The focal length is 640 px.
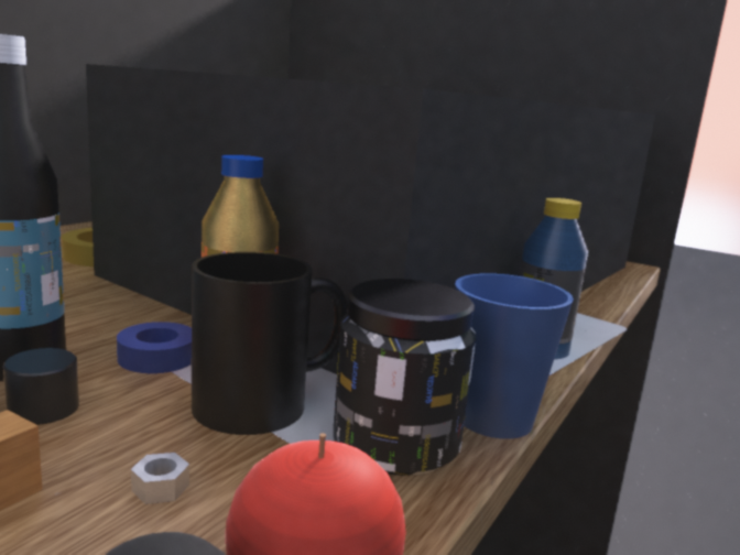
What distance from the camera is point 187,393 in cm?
45.2

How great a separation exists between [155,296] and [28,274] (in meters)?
0.201

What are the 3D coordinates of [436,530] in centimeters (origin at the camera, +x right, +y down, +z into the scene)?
(3.5, 13.1, 33.0)

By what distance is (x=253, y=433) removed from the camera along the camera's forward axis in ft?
1.328

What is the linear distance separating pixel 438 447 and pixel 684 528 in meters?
1.290

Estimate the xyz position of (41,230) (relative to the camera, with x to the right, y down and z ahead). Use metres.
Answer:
(-0.223, -0.032, 0.434)

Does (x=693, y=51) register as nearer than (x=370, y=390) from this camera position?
No

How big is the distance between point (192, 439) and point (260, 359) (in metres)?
0.066

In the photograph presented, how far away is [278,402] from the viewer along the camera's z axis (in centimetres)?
40.6

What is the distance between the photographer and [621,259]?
0.912 metres

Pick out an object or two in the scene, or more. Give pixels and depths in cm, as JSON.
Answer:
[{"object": "jar", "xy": [404, 373], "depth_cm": 35.0}, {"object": "mug", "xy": [254, 339], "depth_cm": 38.7}, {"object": "cup", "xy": [511, 350], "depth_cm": 40.0}]

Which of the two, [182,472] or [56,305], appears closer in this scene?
[182,472]

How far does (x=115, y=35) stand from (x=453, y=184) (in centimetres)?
67.6

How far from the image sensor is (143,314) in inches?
23.44

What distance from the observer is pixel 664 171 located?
37.10 inches

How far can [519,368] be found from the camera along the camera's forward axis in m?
0.404

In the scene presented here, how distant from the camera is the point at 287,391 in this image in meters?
0.410
